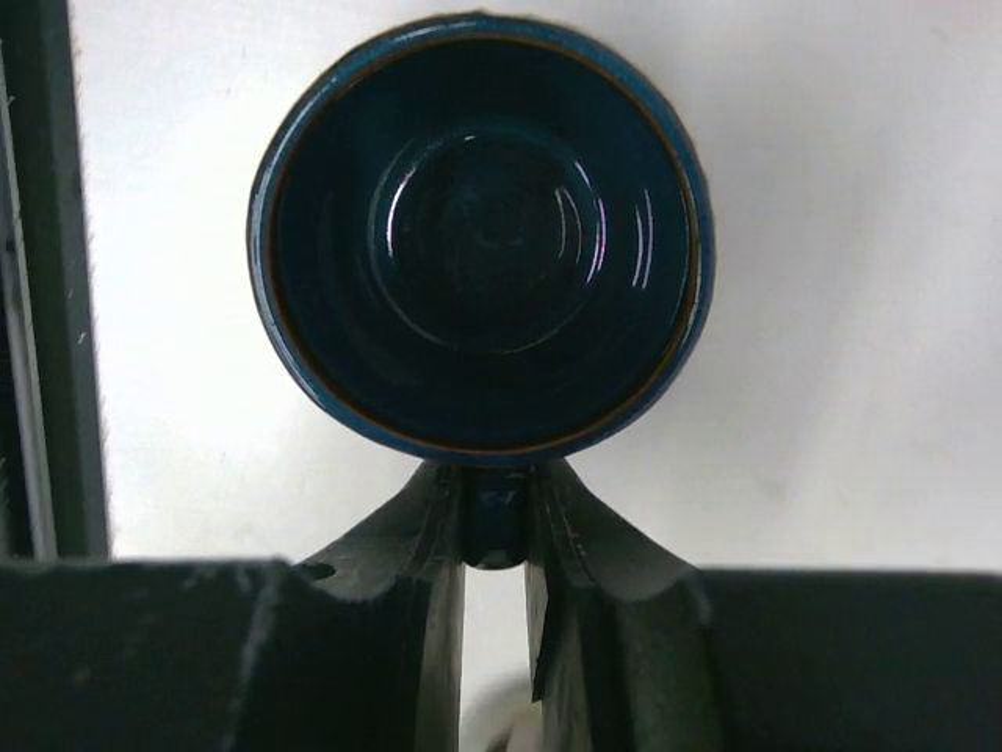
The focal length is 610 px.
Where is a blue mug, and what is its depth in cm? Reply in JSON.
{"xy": [481, 223], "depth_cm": 12.5}
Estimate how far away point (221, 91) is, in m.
0.167
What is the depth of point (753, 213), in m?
0.177
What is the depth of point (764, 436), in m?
0.198
